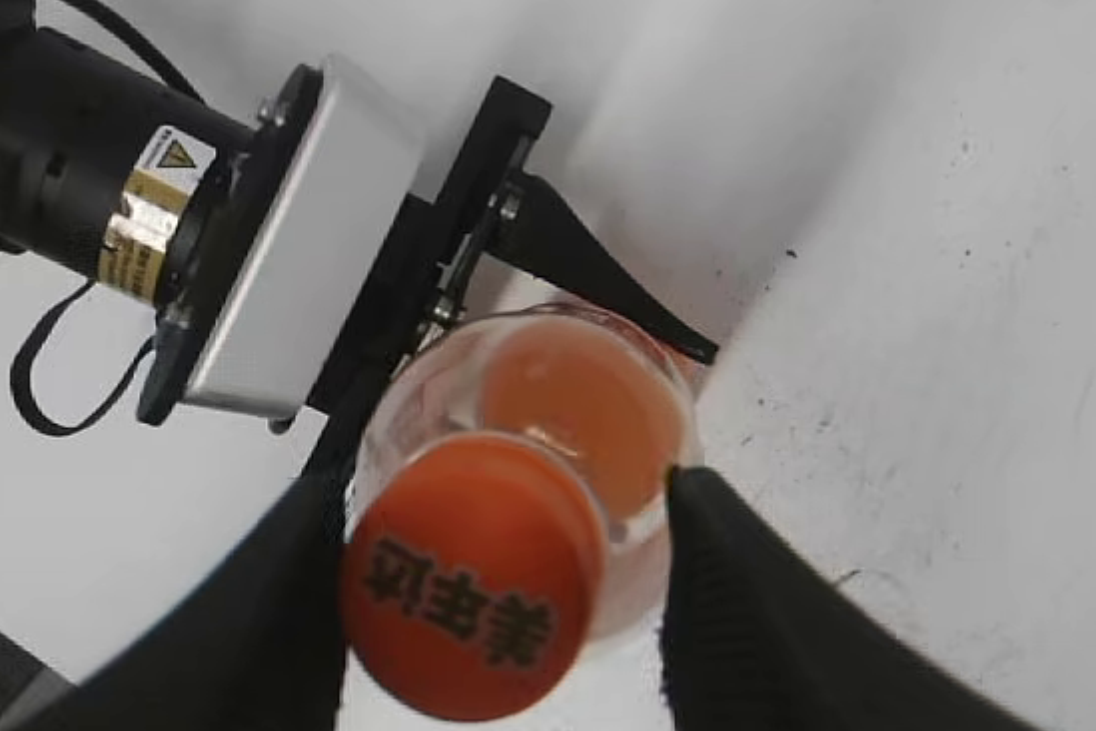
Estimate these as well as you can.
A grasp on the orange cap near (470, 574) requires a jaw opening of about 2.9 centimetres.
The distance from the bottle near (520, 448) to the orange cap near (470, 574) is 1.7 centimetres.
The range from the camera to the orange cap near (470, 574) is 11.0 centimetres.
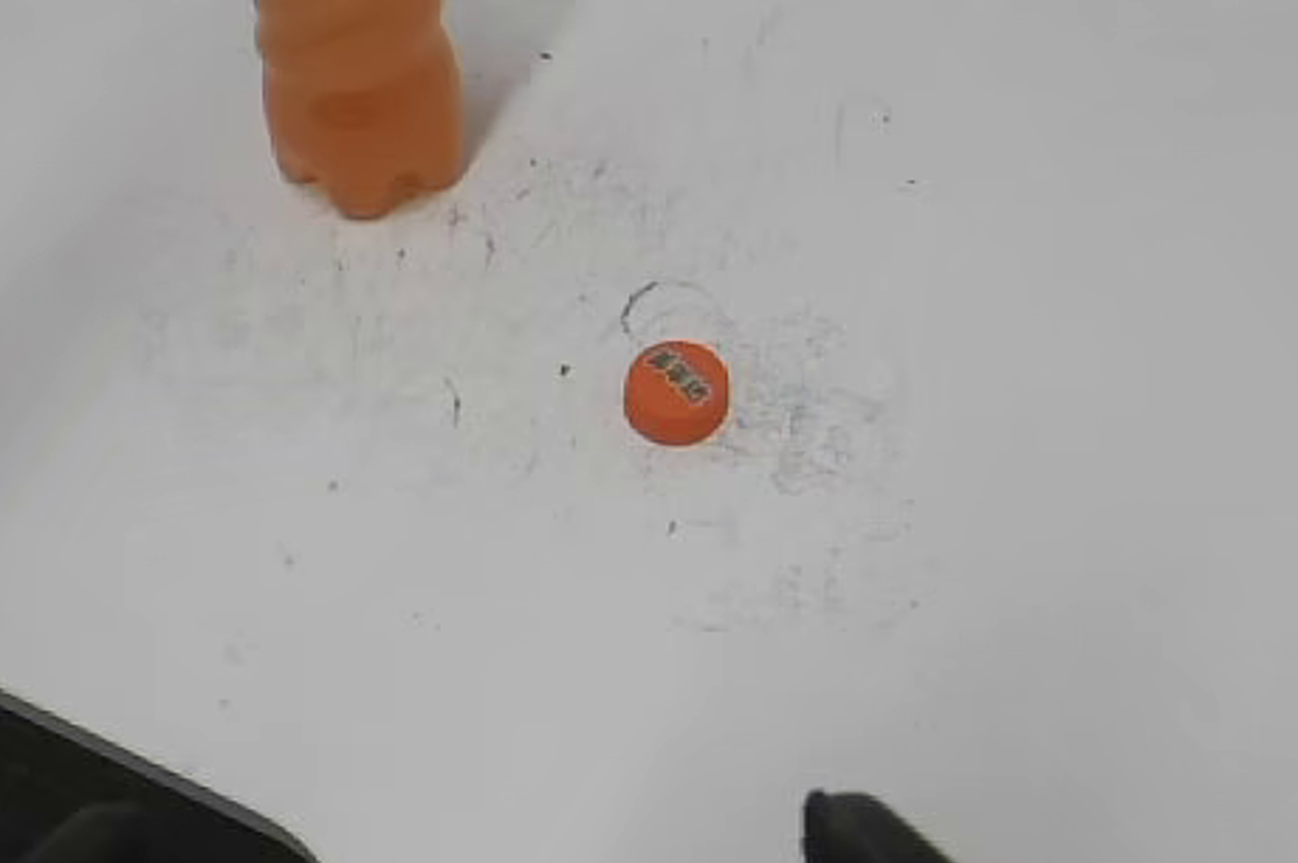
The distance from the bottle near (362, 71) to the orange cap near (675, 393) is 12.9 centimetres.
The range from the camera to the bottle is 39.8 centimetres.
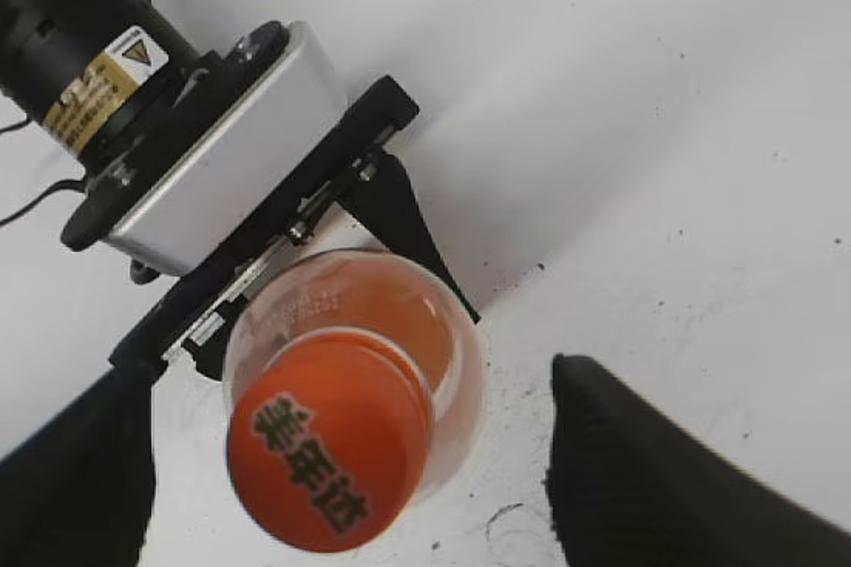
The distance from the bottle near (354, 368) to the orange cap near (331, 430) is 1.0 centimetres.
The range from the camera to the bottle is 11.7 centimetres.
